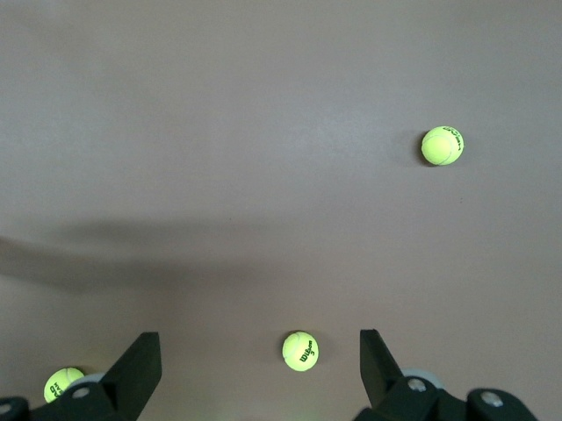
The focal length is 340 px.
Operator: distance camera the spot at pixel x=511, y=30
Give it in metres. Answer in JSON.
Robot: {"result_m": 0.594}
Operator: The spot at pixel x=310, y=247 — depth (metres)? Answer in JSON.
Robot: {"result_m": 0.648}
Operator: What's the z-distance of the spot at pixel x=527, y=183 from the camera (metres)? Answer in JSON.
Robot: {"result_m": 0.628}
Operator: Give the depth of the spot at pixel x=280, y=39 relative to the camera. Give it in metres. Answer in JSON.
Robot: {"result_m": 0.600}
